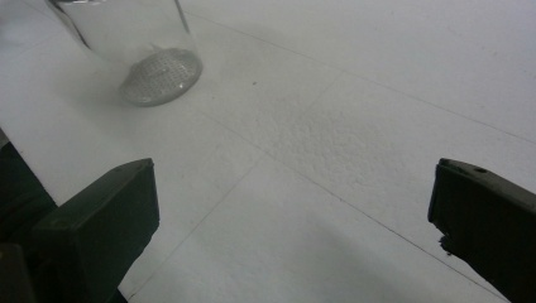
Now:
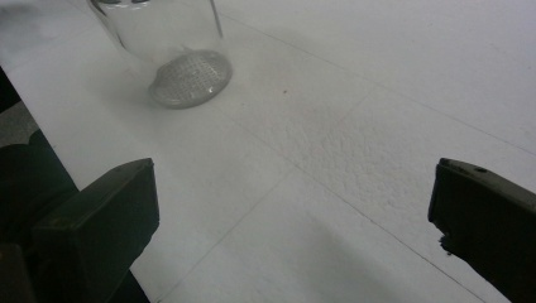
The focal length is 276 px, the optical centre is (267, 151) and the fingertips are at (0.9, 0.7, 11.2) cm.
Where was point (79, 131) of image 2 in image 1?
[47, 136]
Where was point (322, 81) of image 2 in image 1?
[291, 71]
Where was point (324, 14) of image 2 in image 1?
[290, 8]
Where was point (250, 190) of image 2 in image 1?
[222, 179]
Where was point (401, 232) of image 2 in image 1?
[368, 208]
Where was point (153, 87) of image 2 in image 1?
[123, 87]
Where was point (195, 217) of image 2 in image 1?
[167, 210]
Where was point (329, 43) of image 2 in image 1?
[296, 35]
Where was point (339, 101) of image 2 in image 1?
[307, 89]
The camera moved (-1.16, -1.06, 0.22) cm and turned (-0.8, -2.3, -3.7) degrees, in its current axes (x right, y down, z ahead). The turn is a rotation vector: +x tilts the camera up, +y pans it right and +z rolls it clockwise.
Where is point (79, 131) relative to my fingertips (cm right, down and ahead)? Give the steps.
In image 1: (47, 136)
Lens distortion: small
With the camera's turn undone = (47, 136) rotated by (0.8, 2.3, 3.7) degrees = (66, 119)
Parallax in x = 66 - 79 = -13 px
Pixels from centre = 66 - 267 = -201 px
Depth = (focal length × move right - pixels from centre × move ahead) / parallax = (276 × (-1.16) - (-201) × 0.22) / (-13) = (-320.16 - (-44.22)) / (-13) = -275.94 / (-13) = 21.2 cm
Right of the camera ≈ -14.6 cm
Down from the camera ≈ -1.5 cm
Offset = (right, down, depth) - fingertips = (-14.6, -1.5, 21.2) - (0.9, 0.7, 11.2) = (-15.5, -2.2, 10.0) cm
If I closed now, would that point be between the fingertips? no
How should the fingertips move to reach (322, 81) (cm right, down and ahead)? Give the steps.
In image 1: (291, 71)
Lens distortion: small, but there's too little parallax to triangulate reliably
Depth by eye ≈ 21.4 cm
Right of the camera = (x - centre x) × depth / focal length = (322 - 267) × 21.4 / 276 = 4.3 cm
Down from the camera = (y - centre y) × depth / focal length = (81 - 151) × 21.4 / 276 = -5.4 cm
Offset = (right, down, depth) - fingertips = (4.3, -5.4, 21.4) - (0.9, 0.7, 11.2) = (3.4, -6.1, 10.2) cm
If I closed now, would that point be between the fingertips? no
